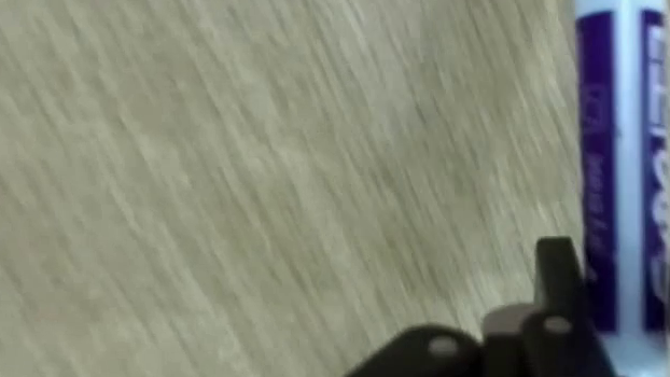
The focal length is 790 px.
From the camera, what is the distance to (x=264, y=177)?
0.179 meters

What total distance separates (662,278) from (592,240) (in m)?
0.015

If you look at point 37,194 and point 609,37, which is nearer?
point 609,37

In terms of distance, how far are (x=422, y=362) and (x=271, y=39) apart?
0.275 feet

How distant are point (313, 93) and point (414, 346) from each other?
0.237 feet

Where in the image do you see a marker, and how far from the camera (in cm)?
(624, 137), 13.7 cm

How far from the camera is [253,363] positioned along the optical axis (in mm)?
191

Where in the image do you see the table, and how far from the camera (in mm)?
(161,137), 176 mm

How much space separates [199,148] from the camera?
17.7 centimetres

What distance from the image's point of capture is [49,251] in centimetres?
18.3

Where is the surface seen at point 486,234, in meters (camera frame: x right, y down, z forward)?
(0.035, 0.011, 0.182)

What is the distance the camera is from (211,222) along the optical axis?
0.181 metres

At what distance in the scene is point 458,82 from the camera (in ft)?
0.565

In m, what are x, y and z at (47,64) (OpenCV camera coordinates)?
(-0.056, -0.025, 0.173)

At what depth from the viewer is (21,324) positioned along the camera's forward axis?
188 mm

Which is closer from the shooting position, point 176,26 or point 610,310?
point 610,310

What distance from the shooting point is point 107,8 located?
0.170m

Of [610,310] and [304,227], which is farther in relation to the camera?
[304,227]

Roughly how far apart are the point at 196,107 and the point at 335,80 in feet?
0.097
